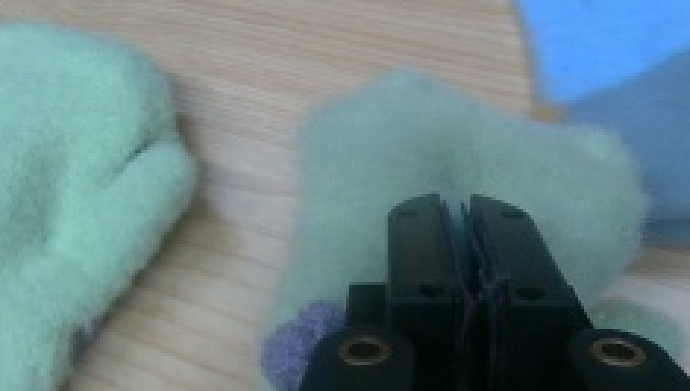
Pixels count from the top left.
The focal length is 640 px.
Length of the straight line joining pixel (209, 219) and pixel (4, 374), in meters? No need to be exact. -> 0.06 m.
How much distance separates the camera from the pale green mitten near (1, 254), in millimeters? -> 156 mm.
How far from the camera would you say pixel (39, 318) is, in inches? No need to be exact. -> 6 in.
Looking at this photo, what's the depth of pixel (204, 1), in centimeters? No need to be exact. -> 22 cm.
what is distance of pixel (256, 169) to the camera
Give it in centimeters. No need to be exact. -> 18 cm.
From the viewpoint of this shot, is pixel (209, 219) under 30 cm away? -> Yes.
